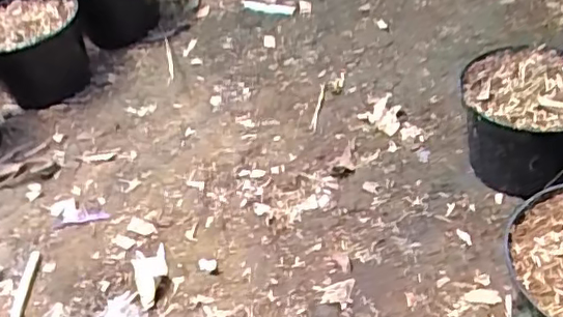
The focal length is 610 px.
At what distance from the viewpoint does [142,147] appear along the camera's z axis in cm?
78.7

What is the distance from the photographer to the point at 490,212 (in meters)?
0.62

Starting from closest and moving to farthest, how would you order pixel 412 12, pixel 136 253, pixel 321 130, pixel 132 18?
pixel 136 253 → pixel 321 130 → pixel 412 12 → pixel 132 18

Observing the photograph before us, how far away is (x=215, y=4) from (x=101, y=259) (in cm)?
50.6

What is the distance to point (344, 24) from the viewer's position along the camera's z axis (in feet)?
2.92

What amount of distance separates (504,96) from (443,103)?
0.530 feet

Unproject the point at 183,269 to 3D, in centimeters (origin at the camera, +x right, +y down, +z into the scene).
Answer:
(-10.1, 11.4, 63.4)

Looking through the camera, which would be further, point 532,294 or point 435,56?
point 435,56

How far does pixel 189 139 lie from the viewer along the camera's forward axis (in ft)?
2.54

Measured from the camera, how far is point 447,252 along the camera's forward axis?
0.59m

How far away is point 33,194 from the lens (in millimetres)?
747

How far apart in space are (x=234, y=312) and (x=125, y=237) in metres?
0.17

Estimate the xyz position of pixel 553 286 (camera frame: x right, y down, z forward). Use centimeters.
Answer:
(20.5, 9.7, 45.3)

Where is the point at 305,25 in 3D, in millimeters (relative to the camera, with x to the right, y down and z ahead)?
(35, -196, 903)

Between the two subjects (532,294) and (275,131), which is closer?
(532,294)

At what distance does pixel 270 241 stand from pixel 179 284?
0.331ft

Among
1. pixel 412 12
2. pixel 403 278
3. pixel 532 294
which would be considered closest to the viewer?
pixel 532 294

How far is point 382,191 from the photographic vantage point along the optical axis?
66.2 cm

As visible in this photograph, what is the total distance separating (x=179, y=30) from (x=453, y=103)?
44.0cm

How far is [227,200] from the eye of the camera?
692mm

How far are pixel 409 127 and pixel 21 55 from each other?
485 mm

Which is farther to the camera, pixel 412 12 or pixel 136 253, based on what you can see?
pixel 412 12

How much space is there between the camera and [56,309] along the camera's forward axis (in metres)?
0.62
